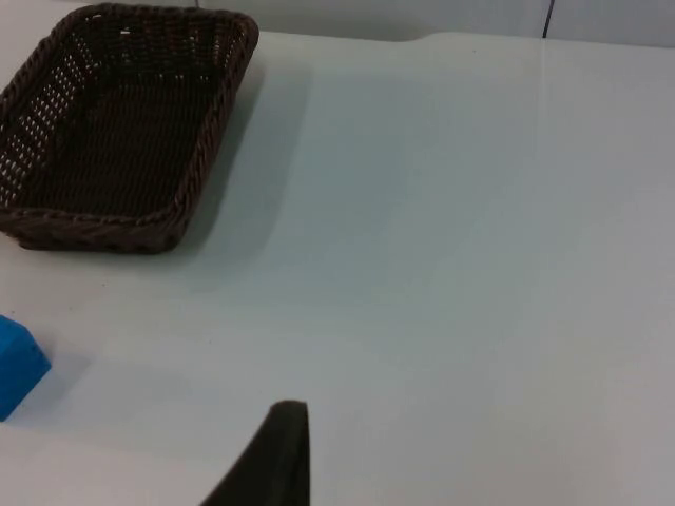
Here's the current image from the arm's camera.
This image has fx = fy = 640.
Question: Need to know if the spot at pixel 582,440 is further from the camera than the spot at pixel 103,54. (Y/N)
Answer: N

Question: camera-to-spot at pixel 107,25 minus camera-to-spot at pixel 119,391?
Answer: 20.2 cm

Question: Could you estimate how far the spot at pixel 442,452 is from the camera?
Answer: 40.4 cm

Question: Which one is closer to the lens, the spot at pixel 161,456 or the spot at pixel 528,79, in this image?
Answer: The spot at pixel 161,456

